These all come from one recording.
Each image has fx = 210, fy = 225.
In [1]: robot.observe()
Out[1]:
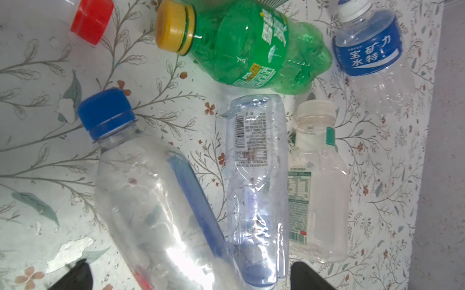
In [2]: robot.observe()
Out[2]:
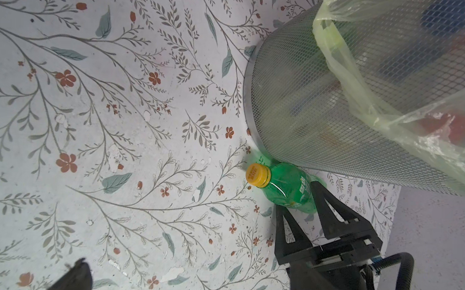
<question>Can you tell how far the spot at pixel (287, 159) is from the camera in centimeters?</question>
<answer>roughly 32.9 cm</answer>
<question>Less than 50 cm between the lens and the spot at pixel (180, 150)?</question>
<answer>yes</answer>
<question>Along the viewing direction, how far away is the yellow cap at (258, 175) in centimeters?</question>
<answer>roughly 28.9 cm</answer>
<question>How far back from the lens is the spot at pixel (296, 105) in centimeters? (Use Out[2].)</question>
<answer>roughly 26.1 cm</answer>
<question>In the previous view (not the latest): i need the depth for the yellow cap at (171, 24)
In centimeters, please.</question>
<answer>roughly 13.7 cm</answer>
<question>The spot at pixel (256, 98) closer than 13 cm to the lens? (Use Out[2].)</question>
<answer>no</answer>
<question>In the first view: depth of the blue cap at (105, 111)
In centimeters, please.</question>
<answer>roughly 11.0 cm</answer>
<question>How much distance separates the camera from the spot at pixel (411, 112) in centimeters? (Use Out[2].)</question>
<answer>roughly 17.0 cm</answer>
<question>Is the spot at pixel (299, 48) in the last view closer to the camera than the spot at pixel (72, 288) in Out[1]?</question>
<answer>no</answer>
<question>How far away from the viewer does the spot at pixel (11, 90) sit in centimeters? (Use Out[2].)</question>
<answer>roughly 15.2 cm</answer>
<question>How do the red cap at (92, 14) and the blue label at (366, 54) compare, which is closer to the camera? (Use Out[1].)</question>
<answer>the red cap</answer>
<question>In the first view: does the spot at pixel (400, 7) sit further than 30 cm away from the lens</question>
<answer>yes</answer>
